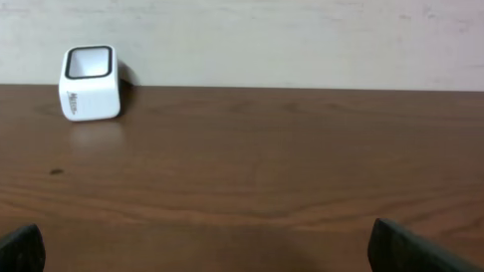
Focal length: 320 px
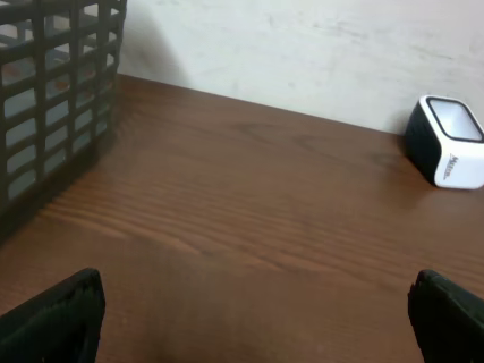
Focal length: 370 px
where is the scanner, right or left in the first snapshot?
left

